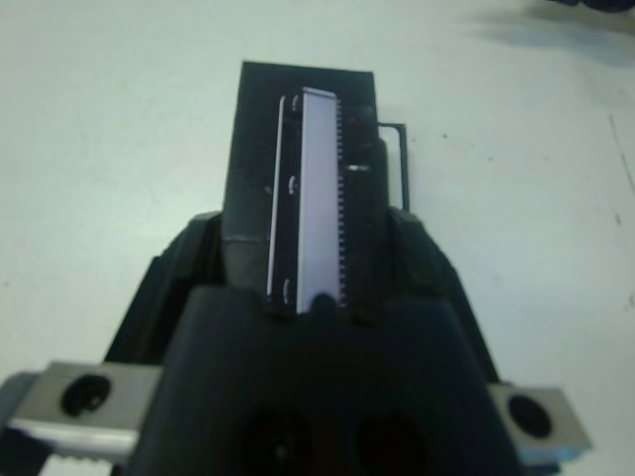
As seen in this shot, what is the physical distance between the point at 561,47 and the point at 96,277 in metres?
0.353

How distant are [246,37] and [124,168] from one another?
0.422 ft

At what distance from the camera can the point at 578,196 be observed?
0.588 ft

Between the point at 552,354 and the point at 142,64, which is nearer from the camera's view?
the point at 552,354

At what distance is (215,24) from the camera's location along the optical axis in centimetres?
21.8

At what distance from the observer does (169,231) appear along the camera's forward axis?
0.593ft

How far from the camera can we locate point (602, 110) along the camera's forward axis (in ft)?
0.633

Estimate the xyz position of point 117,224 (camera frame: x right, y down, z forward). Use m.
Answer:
(-0.114, -0.009, 0.183)

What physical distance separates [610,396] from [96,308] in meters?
0.293

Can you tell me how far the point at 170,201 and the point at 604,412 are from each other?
0.276m

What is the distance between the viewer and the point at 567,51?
0.205 meters

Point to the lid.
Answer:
(309, 169)

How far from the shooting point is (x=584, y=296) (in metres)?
0.165

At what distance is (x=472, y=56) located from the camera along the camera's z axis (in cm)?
20.4

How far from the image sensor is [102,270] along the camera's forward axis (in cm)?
17.6

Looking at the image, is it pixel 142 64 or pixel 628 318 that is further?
pixel 142 64

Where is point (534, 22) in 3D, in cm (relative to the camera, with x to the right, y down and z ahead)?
(17.5, -16.3, 21.1)
